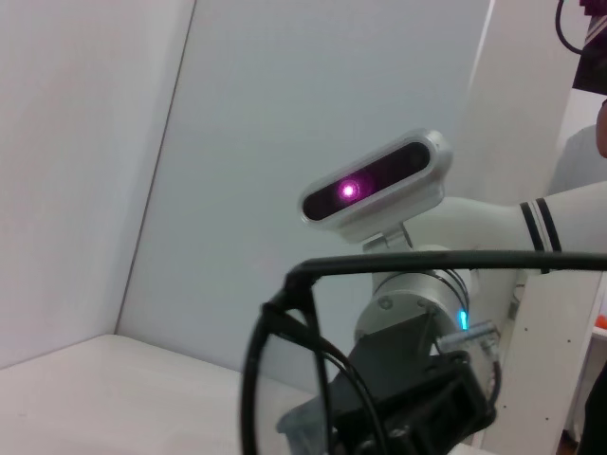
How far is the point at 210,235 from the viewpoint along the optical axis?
79.3 centimetres

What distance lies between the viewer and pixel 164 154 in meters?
0.803

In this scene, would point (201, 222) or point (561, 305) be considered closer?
point (201, 222)

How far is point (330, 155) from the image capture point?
0.759 metres

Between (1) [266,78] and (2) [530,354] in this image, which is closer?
(1) [266,78]

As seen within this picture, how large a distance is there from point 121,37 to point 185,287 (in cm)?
33.4

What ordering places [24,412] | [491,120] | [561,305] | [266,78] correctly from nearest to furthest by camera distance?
[24,412] < [266,78] < [491,120] < [561,305]

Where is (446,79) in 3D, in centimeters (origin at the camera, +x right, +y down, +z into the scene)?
(18.8, -19.1, 73.5)

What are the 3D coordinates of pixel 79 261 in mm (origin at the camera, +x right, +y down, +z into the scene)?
(-255, 37, 680)

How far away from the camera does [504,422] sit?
1739 millimetres

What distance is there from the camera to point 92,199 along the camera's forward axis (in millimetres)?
673

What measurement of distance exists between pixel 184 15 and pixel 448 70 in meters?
0.353

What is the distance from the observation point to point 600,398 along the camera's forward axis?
0.929 meters

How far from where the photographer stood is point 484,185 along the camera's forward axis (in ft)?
4.747

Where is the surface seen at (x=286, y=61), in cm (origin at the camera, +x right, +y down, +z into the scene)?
(-1.4, -22.4, 76.7)

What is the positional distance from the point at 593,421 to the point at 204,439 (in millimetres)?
682

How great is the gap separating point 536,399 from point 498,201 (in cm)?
62.5

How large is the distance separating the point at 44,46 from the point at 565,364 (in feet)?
5.351

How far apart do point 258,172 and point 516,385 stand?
130.1cm

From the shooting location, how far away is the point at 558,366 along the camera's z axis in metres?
1.693

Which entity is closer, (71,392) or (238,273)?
(71,392)

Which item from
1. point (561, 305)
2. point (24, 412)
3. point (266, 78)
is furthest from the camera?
point (561, 305)

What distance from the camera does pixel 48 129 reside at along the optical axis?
1.855ft
